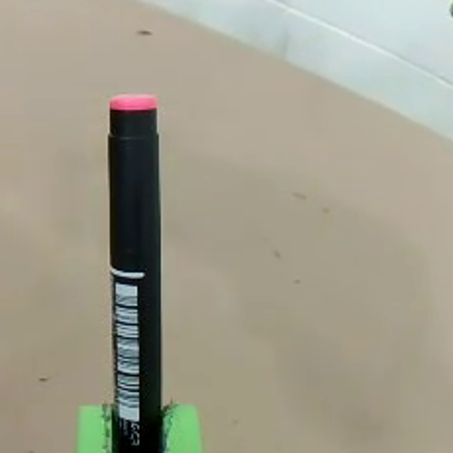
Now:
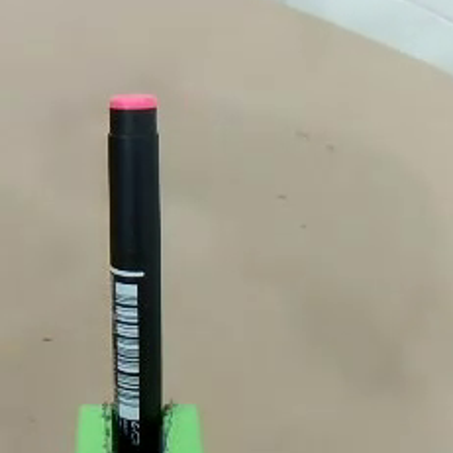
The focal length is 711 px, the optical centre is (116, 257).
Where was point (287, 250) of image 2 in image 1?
[278, 300]
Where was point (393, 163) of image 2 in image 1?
[384, 221]
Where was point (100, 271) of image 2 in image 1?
[98, 311]
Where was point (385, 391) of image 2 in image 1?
[366, 441]
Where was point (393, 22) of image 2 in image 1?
[389, 81]
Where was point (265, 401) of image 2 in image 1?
[251, 444]
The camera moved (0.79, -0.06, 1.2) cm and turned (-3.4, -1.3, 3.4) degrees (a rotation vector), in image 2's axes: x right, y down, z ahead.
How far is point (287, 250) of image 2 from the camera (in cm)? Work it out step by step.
Same point in image 1: (278, 300)
Lens distortion: small
Without the rotation = (278, 300) rotated by (3.4, 1.3, -3.4) degrees = (296, 248)
Disparity in x = 296 - 287 = 9 px, too small to triangulate
Estimated depth ≈ 40.6 cm
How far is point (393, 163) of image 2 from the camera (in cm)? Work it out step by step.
Same point in image 1: (384, 221)
Lens distortion: too large to triangulate
Estimated depth ≈ 49.3 cm
